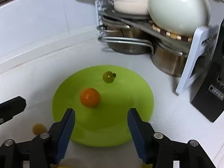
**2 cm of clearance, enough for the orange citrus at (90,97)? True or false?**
false

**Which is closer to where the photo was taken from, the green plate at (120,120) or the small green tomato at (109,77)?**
the green plate

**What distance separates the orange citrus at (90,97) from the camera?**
around 25.1 cm

